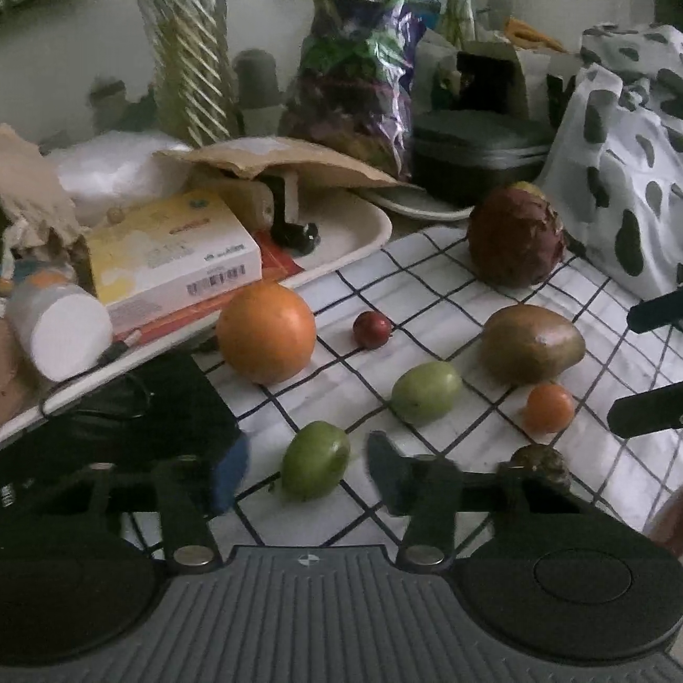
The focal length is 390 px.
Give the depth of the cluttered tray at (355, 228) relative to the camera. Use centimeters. 30.9 centimeters
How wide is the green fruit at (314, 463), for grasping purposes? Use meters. 0.027 meters
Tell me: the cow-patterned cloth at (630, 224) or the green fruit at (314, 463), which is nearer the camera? the green fruit
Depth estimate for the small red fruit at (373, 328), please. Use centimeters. 22.3 centimeters
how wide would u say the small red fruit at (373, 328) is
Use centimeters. 2.2 centimeters
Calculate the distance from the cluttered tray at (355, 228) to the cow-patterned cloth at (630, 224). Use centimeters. 26.8 centimeters
